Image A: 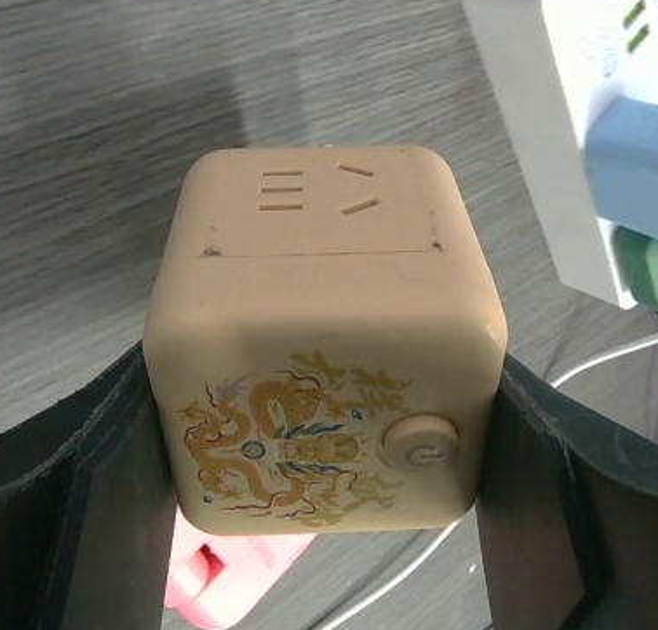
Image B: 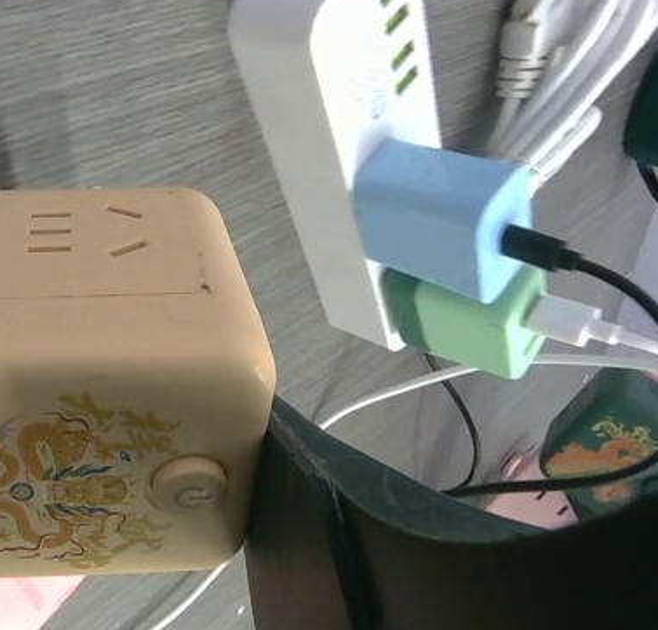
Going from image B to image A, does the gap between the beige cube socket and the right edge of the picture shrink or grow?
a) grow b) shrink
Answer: b
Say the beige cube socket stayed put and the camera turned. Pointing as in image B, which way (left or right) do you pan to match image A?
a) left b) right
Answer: a
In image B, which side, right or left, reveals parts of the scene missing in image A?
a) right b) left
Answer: a
